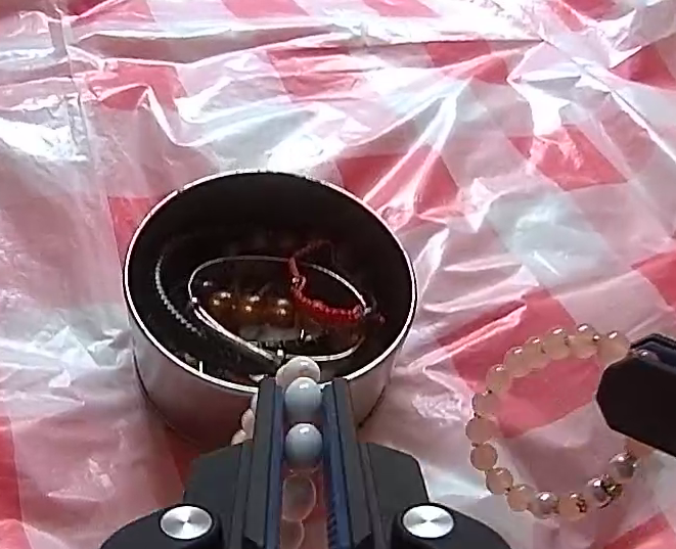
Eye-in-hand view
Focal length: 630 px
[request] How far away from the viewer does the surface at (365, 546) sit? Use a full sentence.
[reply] The distance from the camera to the surface at (365, 546) is 0.079 meters.
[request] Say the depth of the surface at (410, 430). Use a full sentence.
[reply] In camera coordinates, the surface at (410, 430) has a depth of 0.224 meters.
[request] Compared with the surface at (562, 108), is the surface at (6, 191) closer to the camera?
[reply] Yes
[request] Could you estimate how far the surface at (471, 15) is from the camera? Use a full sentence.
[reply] The distance from the camera to the surface at (471, 15) is 0.470 meters.
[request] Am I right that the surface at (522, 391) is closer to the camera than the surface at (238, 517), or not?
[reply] No
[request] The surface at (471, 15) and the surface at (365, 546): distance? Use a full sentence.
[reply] The estimated distance from the surface at (365, 546) to the surface at (471, 15) is 0.472 meters.
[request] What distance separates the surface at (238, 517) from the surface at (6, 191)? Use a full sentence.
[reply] The actual distance between the surface at (238, 517) and the surface at (6, 191) is close to 0.218 meters.
